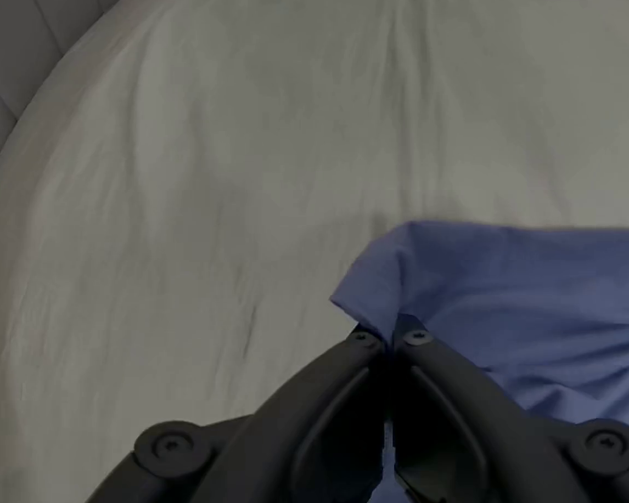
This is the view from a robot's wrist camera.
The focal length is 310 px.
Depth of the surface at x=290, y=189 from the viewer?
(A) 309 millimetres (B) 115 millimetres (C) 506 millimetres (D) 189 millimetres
(D) 189 millimetres
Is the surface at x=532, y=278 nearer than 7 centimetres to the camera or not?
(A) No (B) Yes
(A) No
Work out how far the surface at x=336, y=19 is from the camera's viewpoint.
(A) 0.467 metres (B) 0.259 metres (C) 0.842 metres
(B) 0.259 metres
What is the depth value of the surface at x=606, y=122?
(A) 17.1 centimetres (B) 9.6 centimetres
(A) 17.1 centimetres
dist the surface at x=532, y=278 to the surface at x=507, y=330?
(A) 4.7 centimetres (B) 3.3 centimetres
(B) 3.3 centimetres
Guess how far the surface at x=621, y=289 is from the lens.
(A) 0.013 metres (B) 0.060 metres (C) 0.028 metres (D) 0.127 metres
(D) 0.127 metres
